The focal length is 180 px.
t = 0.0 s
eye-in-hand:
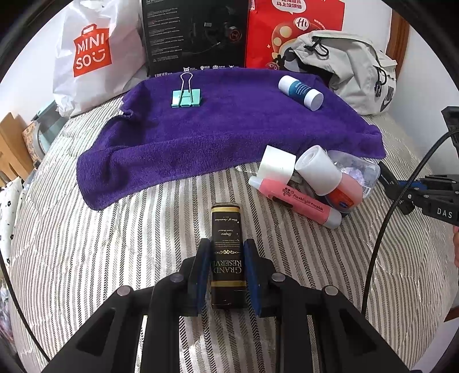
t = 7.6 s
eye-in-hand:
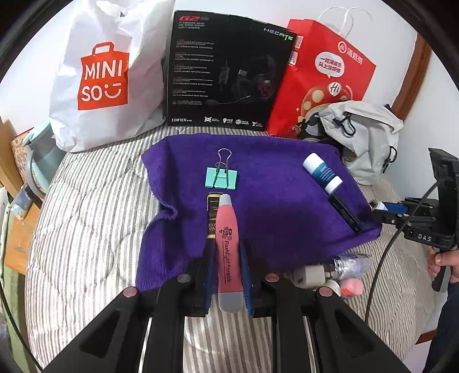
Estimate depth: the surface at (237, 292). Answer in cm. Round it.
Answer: 10 centimeters
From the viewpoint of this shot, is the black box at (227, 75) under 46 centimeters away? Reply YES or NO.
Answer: YES
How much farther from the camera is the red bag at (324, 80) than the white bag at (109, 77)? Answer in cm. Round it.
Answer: 9 centimeters
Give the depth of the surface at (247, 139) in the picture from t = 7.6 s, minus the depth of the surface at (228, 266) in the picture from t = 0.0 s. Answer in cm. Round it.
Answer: 17 centimeters
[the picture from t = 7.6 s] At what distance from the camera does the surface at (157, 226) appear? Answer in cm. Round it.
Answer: 16 centimeters
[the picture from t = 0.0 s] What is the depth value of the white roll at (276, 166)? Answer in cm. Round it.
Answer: 14 centimeters
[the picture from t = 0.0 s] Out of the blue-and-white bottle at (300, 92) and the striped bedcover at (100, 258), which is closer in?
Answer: the striped bedcover
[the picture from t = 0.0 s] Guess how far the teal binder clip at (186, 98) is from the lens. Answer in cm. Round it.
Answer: 22 centimeters
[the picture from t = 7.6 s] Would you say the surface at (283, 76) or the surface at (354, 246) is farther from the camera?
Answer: the surface at (283, 76)
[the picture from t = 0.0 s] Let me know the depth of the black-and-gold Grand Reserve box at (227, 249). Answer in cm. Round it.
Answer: 12 centimeters
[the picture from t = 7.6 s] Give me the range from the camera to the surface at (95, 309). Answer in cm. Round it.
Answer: 12 centimeters
